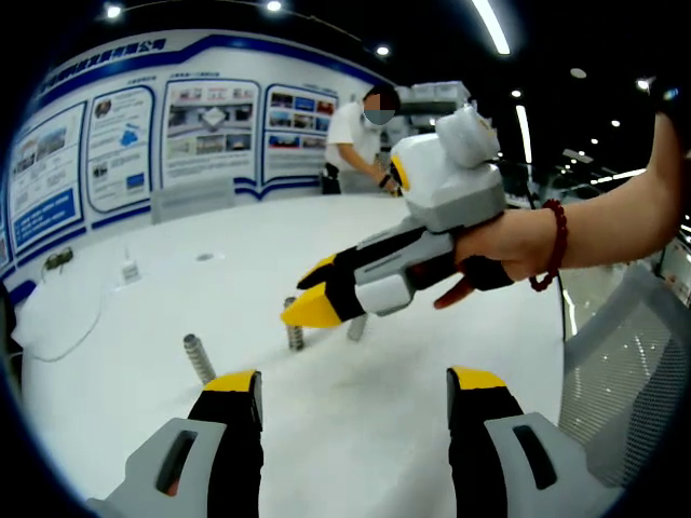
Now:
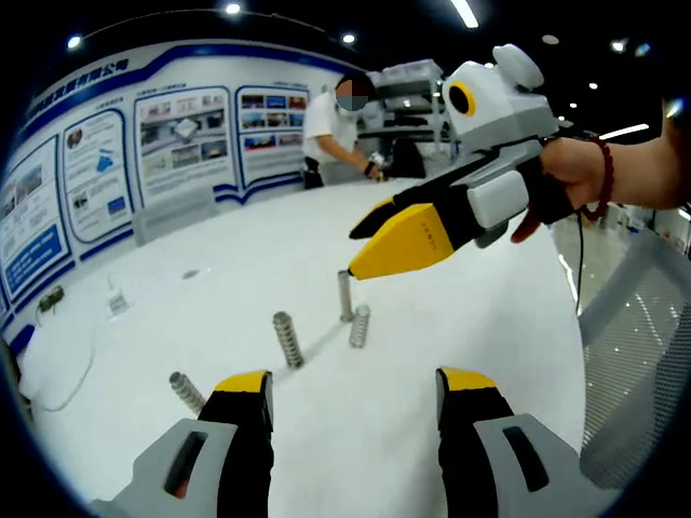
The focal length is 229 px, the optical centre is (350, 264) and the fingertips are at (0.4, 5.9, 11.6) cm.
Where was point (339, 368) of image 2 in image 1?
[337, 358]
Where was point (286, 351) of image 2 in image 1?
[290, 333]
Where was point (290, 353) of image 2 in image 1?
[294, 335]
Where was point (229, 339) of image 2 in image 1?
[237, 318]
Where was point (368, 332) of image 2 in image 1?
[366, 328]
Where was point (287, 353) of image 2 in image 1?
[291, 335]
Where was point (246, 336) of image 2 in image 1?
[254, 317]
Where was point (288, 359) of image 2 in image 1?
[291, 342]
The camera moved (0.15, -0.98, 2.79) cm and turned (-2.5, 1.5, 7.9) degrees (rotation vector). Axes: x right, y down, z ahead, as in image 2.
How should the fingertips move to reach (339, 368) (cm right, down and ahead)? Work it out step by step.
In image 1: (337, 358)
Lens distortion: too large to triangulate
Depth by eye ~ 18.8 cm
Right of the camera ~ -0.9 cm
Down from the camera ~ 9.2 cm
From the fingertips = (right, down, depth) - fingertips = (-0.9, 9.2, 18.8) - (0.4, 5.9, 11.6) = (-1.3, 3.3, 7.2) cm
Between the fingers? no
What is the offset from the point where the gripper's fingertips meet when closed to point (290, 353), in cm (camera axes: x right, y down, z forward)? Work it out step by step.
In image 1: (294, 335)
Lens distortion: too large to triangulate
Depth by eye ~ 18.2 cm
Right of the camera ~ -5.1 cm
Down from the camera ~ 7.7 cm
From the fingertips = (right, down, depth) - fingertips = (-5.1, 7.7, 18.2) - (0.4, 5.9, 11.6) = (-5.5, 1.8, 6.6) cm
Between the fingers? no
